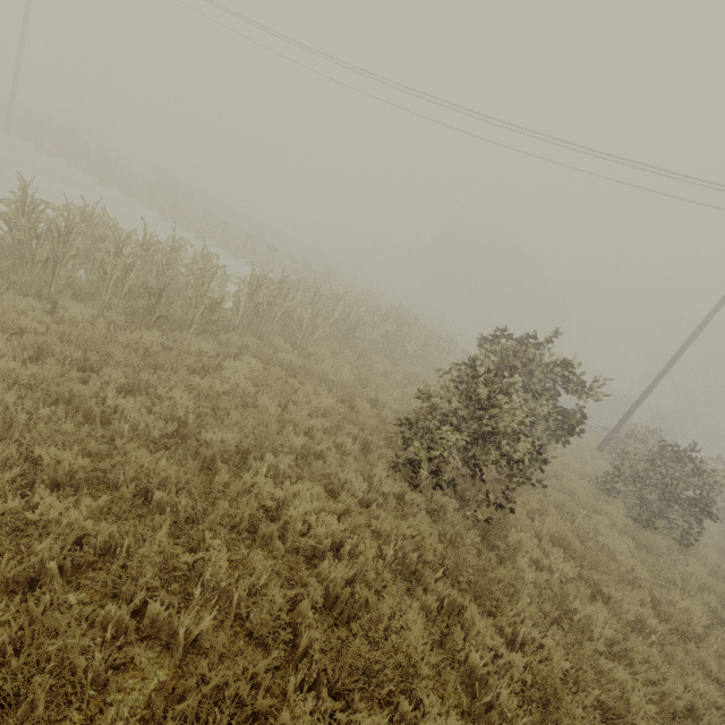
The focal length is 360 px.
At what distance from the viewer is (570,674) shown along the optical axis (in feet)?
14.2

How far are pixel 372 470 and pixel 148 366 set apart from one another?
4387mm

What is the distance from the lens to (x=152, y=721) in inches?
97.6

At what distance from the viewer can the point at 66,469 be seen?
355cm

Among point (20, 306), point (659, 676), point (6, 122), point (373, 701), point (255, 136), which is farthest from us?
point (255, 136)

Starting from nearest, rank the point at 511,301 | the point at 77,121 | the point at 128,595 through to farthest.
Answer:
1. the point at 128,595
2. the point at 77,121
3. the point at 511,301

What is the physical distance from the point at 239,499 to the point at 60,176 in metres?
28.2

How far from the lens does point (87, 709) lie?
2465 millimetres

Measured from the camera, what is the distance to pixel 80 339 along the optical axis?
5379 millimetres

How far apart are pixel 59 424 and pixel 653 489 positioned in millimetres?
13891

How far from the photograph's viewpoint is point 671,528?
34.4 ft

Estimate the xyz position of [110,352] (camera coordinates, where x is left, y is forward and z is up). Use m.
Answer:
(3.72, 5.34, 0.14)

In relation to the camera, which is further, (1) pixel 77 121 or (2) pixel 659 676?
(1) pixel 77 121

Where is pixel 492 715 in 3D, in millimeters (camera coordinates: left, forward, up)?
(-1273, 3559, -3464)

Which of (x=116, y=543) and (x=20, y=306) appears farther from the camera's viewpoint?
(x=20, y=306)

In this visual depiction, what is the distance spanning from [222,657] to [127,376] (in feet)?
13.5

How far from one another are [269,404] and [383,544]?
2985 mm

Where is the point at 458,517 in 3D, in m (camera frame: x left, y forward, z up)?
(-1.63, 6.16, -2.63)

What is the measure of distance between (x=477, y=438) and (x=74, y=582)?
5742 millimetres

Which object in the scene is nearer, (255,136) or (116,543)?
(116,543)

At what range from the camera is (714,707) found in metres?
5.08

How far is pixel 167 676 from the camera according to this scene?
2.81 meters
